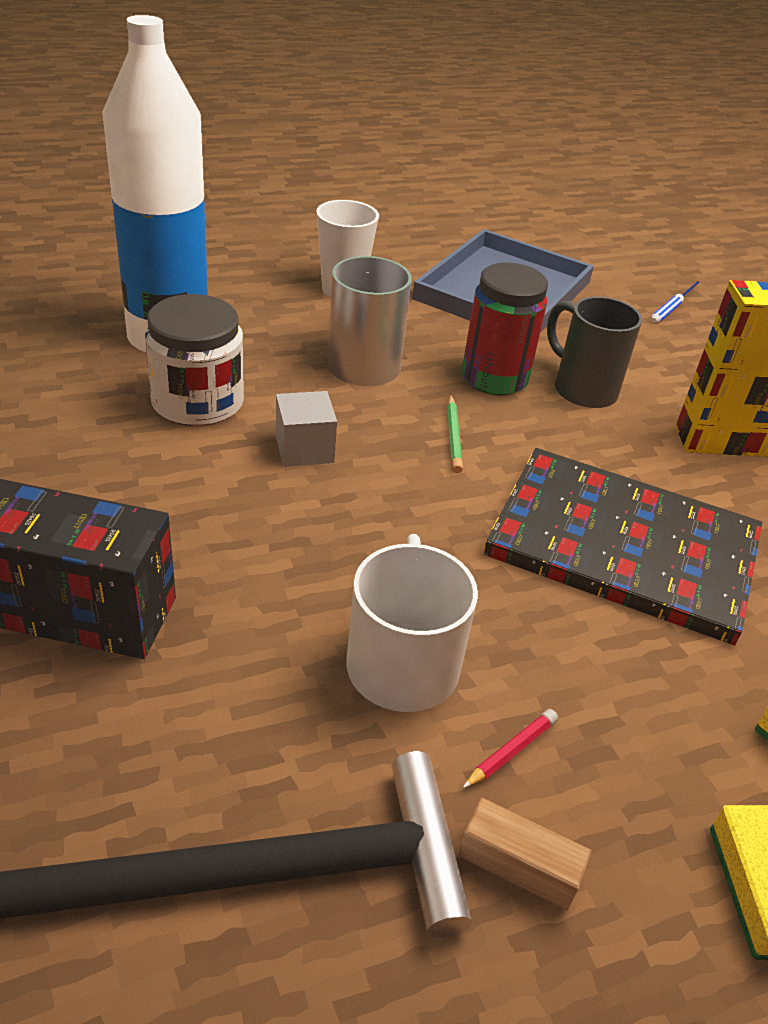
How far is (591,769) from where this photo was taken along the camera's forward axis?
63.7 centimetres

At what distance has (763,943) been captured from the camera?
0.54m

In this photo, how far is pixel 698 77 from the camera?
1915 millimetres

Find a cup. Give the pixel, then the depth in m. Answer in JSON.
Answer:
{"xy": [344, 236], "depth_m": 1.028}

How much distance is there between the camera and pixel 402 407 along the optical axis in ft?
3.08

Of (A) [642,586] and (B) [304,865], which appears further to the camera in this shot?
(A) [642,586]

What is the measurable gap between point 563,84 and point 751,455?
1.17 meters

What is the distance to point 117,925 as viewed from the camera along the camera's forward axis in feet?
1.74

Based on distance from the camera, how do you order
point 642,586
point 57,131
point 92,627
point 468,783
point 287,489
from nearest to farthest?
point 468,783 → point 92,627 → point 642,586 → point 287,489 → point 57,131

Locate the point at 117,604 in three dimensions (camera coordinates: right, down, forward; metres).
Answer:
(-0.184, 0.064, 0.637)

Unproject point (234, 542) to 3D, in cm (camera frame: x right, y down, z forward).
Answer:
(-12.5, 2.6, 77.2)

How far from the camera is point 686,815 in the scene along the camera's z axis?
617mm

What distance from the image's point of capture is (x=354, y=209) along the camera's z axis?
1.07 meters

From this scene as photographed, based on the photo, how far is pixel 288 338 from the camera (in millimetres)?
1017

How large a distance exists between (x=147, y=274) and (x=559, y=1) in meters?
1.87

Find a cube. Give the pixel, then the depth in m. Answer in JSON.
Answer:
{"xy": [305, 428], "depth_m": 0.827}

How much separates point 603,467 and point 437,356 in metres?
0.23

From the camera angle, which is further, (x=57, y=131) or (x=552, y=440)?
(x=57, y=131)

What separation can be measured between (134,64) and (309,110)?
81.6 centimetres
